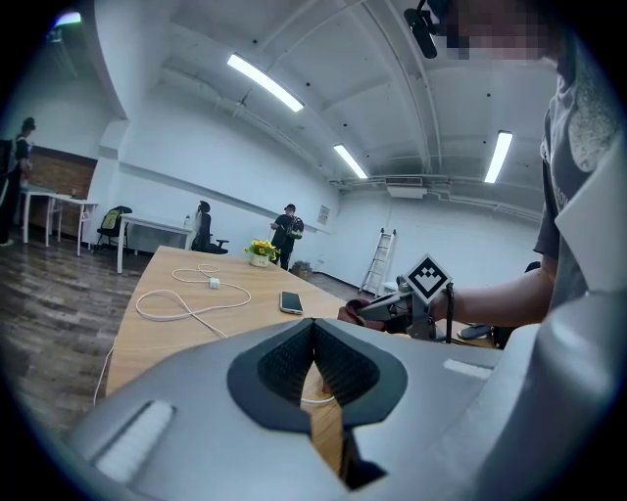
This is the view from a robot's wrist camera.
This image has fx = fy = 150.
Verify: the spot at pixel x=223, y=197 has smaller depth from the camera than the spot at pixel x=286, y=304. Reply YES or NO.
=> NO
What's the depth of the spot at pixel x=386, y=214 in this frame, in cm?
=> 387 cm
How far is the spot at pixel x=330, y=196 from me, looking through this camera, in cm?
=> 454 cm
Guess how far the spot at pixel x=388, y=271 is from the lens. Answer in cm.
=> 356 cm
